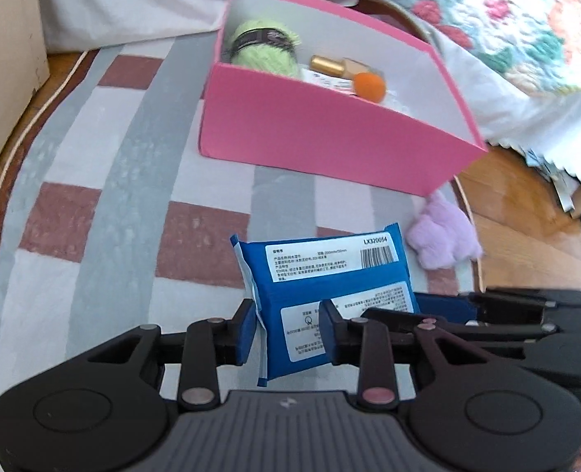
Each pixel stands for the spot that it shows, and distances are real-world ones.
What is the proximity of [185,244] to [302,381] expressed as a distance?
14.3 cm

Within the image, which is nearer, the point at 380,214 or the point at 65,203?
the point at 65,203

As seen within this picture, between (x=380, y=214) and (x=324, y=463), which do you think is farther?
(x=380, y=214)

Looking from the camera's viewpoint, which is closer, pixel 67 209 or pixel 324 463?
pixel 324 463

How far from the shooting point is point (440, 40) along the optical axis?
342mm

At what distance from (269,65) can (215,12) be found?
165 mm

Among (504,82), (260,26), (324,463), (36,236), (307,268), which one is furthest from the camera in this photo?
(504,82)

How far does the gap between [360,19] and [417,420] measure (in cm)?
41.6

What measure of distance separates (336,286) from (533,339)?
111 millimetres

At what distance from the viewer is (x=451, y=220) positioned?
309 mm

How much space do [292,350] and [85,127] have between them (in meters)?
0.281

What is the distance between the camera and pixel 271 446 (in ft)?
0.151

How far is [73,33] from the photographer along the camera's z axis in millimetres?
249

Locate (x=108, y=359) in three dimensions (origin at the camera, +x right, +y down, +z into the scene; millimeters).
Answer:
(-51, 35, 71)

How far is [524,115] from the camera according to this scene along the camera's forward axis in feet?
1.263

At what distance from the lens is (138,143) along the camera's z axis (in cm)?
25.7

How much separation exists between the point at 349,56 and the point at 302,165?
212 mm

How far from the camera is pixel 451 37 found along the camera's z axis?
32.8cm

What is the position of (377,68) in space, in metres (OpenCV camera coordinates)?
(0.128, -0.245, 0.389)

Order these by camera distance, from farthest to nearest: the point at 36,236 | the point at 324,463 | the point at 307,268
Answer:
the point at 36,236 → the point at 307,268 → the point at 324,463

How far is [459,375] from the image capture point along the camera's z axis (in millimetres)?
60

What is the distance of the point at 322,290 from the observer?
166 millimetres

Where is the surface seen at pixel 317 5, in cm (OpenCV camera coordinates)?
(3.4, -28.2, 29.8)
